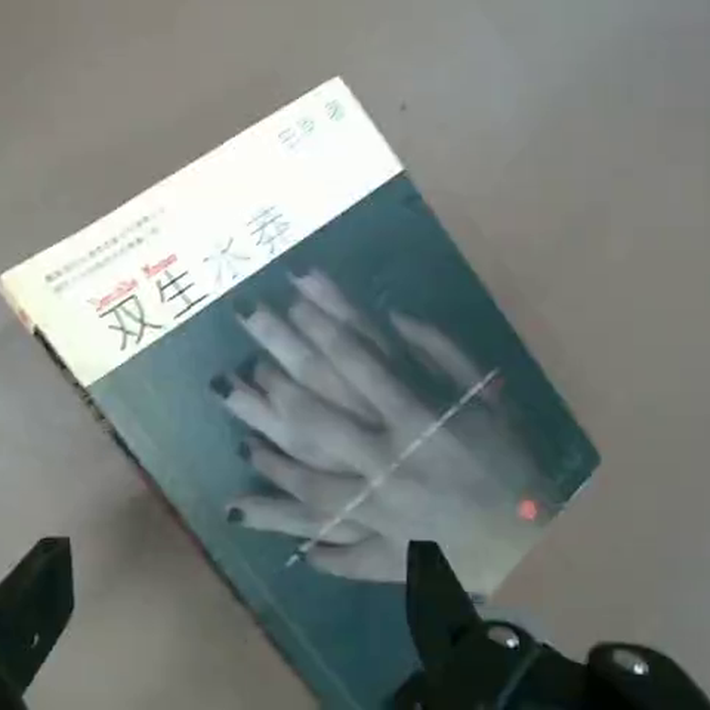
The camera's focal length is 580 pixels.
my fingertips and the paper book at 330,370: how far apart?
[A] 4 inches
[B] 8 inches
A
